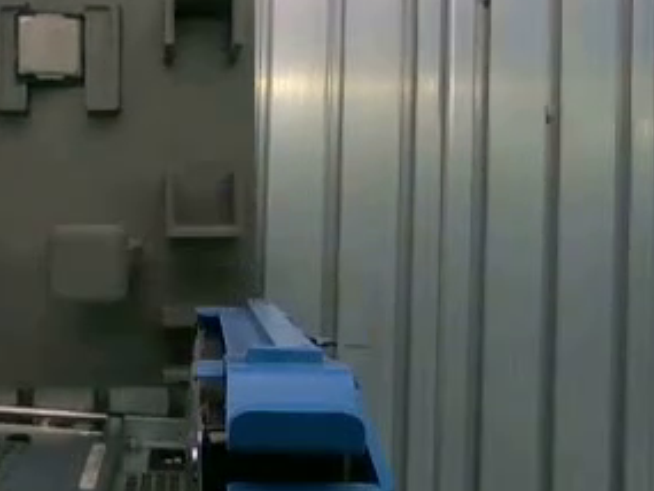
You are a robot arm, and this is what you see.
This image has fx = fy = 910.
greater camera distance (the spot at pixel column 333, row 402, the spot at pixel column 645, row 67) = spot at pixel column 645, row 67
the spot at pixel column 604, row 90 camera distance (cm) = 51.9
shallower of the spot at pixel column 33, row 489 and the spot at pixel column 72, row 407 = spot at pixel column 33, row 489
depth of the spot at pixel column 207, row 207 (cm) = 46.7
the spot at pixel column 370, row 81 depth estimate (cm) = 49.8
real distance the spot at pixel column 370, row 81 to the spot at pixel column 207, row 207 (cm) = 11.4
